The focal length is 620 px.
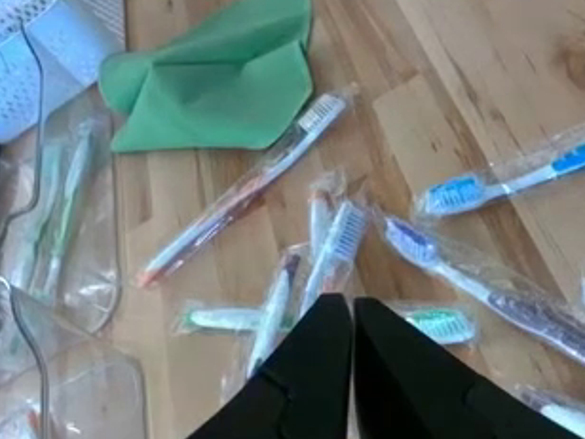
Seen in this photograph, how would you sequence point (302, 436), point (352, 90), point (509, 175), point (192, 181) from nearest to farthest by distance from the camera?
point (302, 436), point (509, 175), point (352, 90), point (192, 181)

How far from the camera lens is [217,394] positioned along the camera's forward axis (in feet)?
1.135

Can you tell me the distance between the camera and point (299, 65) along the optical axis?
1.410ft

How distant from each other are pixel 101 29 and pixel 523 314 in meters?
0.452

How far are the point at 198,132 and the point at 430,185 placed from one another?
18.0 cm

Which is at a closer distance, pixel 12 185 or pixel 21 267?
pixel 21 267

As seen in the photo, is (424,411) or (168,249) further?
(168,249)

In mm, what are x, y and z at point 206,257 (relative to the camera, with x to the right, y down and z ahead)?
(-56, 25, 402)

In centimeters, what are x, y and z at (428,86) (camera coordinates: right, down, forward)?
(8.2, -8.0, 37.0)

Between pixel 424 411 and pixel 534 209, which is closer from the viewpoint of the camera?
pixel 424 411

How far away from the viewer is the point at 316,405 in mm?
67

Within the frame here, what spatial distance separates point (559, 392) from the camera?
0.830 ft

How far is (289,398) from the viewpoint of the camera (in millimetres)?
69

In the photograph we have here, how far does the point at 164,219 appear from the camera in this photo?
0.443 m

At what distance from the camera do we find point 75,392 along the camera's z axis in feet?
1.343

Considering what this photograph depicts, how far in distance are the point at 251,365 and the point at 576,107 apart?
21.6cm

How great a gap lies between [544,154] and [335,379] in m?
0.269

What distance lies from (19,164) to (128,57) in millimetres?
170

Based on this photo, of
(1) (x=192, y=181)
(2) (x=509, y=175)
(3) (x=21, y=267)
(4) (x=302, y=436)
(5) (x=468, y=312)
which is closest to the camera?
(4) (x=302, y=436)

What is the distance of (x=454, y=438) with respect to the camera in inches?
2.39

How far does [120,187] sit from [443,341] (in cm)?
30.2

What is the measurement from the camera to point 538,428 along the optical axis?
6.2cm

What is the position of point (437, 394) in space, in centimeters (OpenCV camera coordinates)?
(1.7, 2.0, 7.0)
